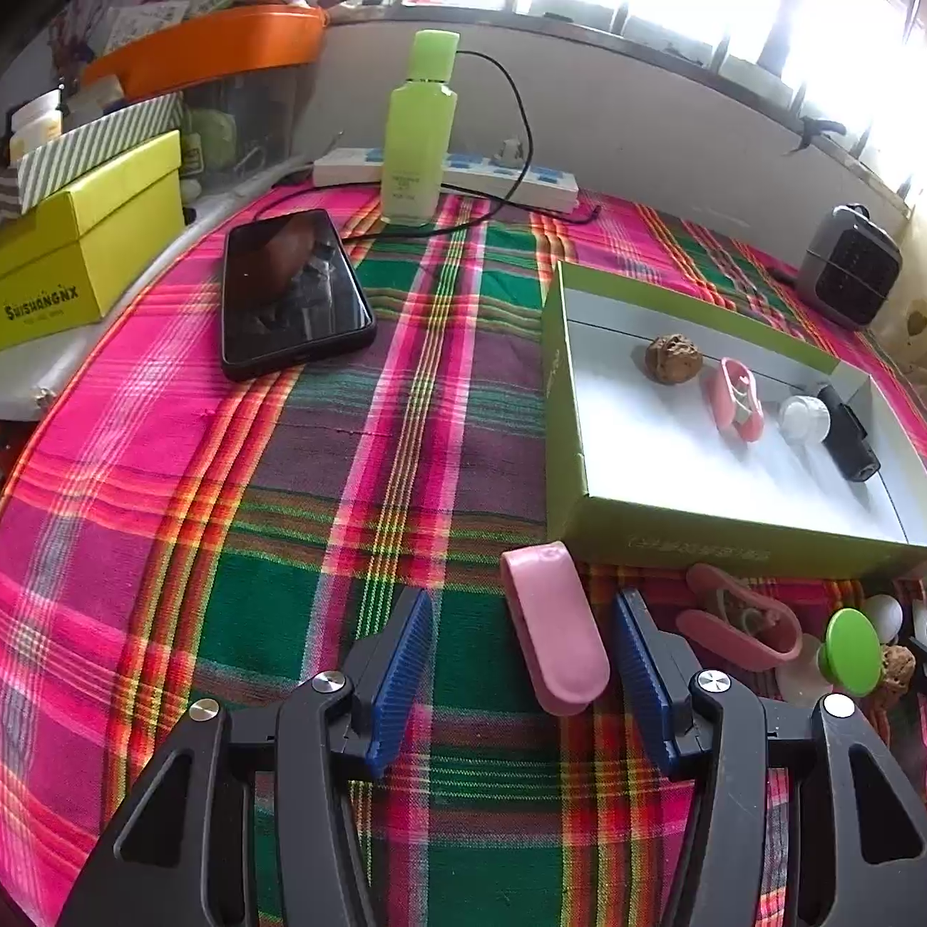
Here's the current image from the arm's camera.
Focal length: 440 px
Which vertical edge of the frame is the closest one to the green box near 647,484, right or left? right
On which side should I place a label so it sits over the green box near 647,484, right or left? right
